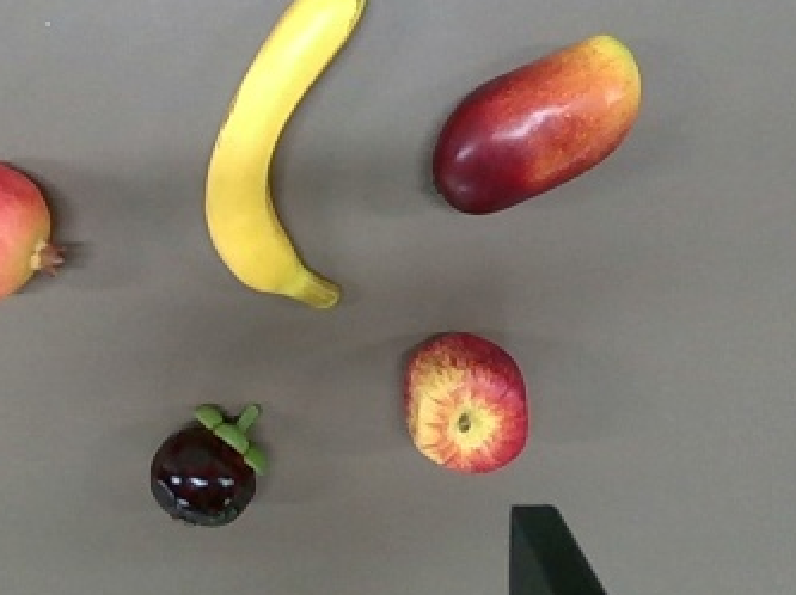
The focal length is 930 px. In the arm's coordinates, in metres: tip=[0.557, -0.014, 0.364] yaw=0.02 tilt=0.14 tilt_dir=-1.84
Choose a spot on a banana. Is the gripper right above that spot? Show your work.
Banana: pixel (264, 142)
Going straight down, the gripper lands at: (308, 143)
Gap right in the picture ≈ -0.023 m
Gap up in the picture ≈ 0.006 m
Picture right, in the arm's axes = (cos(yaw), sin(yaw)) = (cos(0.02), sin(0.02)) = (1.000, 0.020)
Picture up, in the arm's axes = (-sin(yaw), cos(yaw)) = (-0.020, 1.000)
Move = gap right · picture right + gap up · picture up = -0.023 · (1.000, 0.020) + 0.006 · (-0.020, 1.000) = (-0.023, 0.006) m
New position = tip + move = (0.557, -0.014) + (-0.023, 0.006) = (0.534, -0.008) m
Length of the move = √((-0.023)² + 0.006²) = 0.024 m
Lined up (within 0.02 m)? 0.024 ≥ 0.02, so no
